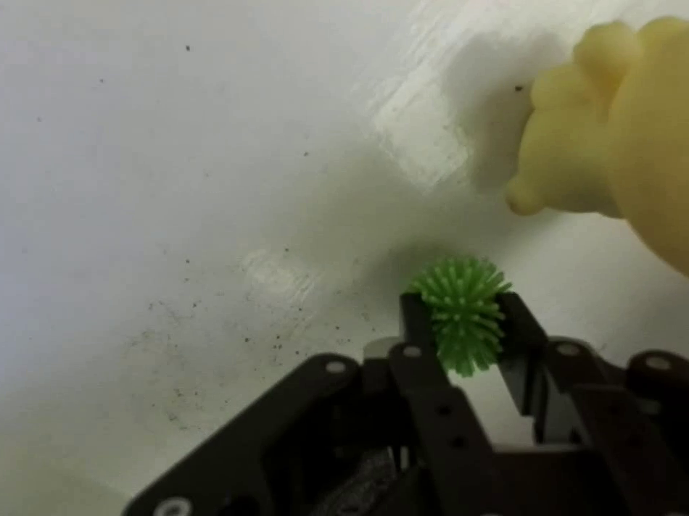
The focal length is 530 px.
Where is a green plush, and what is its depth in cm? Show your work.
Pixel: (465, 334)
Endpoints: (445, 258), (494, 364)
Span in pixels = sqrt((494 - 445)^2 + (364 - 258)^2) = 117 px
Physical span: about 3.6 cm
Distance from the camera = focal length * physical span / span in pixels = 530 * 3.6 / 117 = 16.3 cm
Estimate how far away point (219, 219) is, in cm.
17.4
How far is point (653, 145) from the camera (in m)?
0.109
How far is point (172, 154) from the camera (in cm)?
16.4
